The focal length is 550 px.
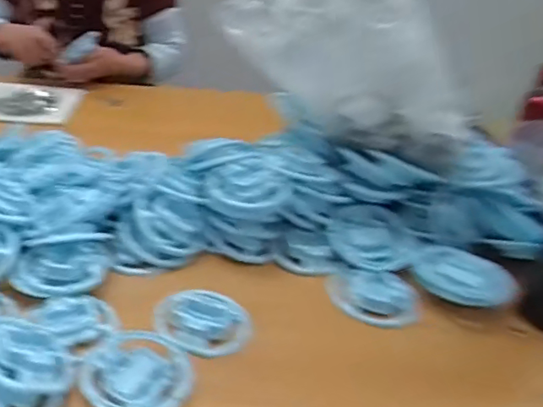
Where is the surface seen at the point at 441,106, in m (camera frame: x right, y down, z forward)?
(0.231, -0.135, 0.819)

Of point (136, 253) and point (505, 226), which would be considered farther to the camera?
point (505, 226)

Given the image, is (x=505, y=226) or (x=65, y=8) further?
(x=65, y=8)

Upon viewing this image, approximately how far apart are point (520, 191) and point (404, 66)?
0.237m

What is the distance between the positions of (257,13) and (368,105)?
0.205 meters

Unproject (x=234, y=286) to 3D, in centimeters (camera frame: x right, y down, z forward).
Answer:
(-5.6, 12.2, 80.8)

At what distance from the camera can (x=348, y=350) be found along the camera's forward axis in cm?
75.7

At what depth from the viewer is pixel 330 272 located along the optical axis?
28.89 inches

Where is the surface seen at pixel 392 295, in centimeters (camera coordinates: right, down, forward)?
(14.2, 11.1, 70.1)

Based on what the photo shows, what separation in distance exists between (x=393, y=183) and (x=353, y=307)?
182mm

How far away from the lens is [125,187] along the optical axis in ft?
2.270

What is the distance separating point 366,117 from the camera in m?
0.760

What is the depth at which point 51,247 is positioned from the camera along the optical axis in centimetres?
63.5

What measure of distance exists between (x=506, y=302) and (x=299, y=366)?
0.273 m

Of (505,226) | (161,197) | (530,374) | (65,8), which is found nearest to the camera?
(530,374)

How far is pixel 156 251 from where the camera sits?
2.267 ft

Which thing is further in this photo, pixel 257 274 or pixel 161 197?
pixel 257 274

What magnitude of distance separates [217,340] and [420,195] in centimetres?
36.6

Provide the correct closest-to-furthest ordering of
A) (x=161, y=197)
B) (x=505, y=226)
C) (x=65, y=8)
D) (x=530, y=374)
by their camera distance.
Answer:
(x=530, y=374)
(x=161, y=197)
(x=505, y=226)
(x=65, y=8)

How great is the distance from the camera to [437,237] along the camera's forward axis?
771 millimetres

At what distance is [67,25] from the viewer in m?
1.250

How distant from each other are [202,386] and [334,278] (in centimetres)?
27.0

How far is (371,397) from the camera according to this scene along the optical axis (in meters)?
0.734
